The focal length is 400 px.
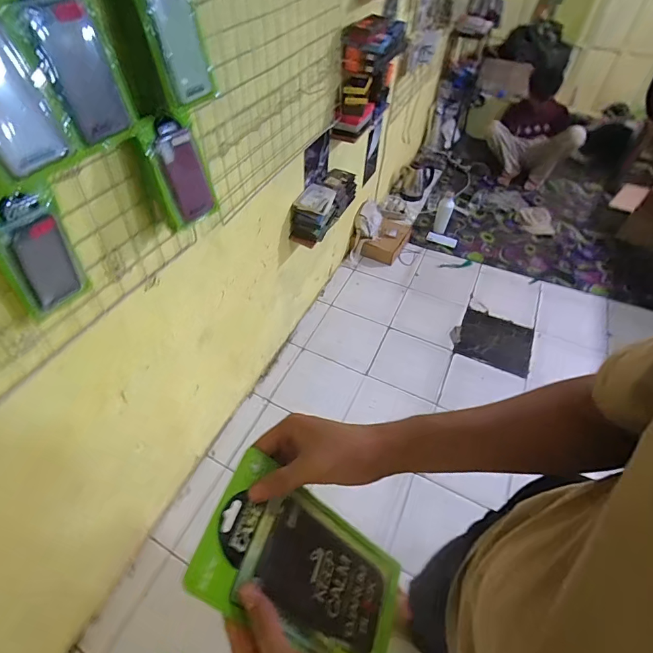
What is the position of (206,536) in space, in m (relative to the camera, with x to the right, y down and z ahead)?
(-0.094, 0.162, 0.322)

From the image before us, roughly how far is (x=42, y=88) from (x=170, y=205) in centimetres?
29.0

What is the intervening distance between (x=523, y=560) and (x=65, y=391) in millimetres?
856

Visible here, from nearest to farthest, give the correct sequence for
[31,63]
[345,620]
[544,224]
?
[345,620], [31,63], [544,224]

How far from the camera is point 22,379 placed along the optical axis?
665 millimetres

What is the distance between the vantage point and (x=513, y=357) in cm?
179.8

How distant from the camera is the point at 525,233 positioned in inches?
95.17

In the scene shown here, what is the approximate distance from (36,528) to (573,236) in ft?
8.88

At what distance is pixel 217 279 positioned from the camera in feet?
3.69

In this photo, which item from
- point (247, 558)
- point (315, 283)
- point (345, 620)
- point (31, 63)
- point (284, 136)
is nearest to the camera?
point (247, 558)

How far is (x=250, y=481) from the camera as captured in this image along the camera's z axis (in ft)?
1.17

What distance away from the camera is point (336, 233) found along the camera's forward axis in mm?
2062

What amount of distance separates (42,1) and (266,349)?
131.3cm

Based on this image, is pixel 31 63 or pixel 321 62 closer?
pixel 31 63

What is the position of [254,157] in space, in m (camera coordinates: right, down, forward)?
(-0.194, -0.452, 1.034)

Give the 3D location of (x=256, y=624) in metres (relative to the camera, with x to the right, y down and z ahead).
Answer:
(-0.052, 0.213, 0.307)

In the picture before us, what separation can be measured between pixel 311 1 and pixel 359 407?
1.32 m

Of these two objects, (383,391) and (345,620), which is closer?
(345,620)

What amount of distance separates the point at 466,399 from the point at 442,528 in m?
0.59

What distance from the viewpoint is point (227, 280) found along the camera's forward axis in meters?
1.17

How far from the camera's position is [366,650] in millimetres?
377

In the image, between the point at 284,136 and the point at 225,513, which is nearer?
the point at 225,513

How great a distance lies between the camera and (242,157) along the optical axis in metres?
0.98
